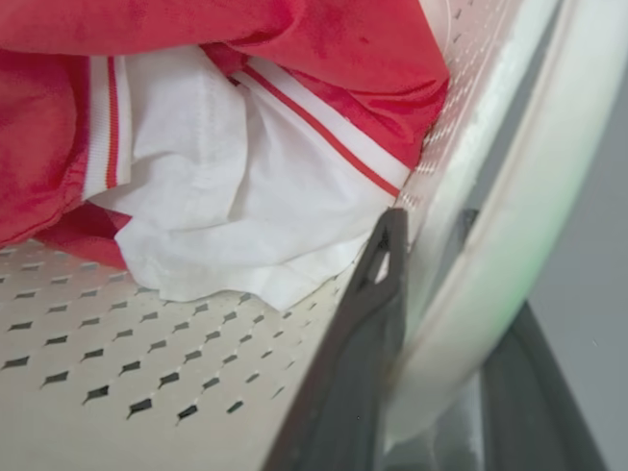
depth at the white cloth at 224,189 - 0.191 m
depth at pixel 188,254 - 0.204 m
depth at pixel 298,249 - 0.201 m
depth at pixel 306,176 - 0.191 m
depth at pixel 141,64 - 0.172 m
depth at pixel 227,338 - 0.198 m
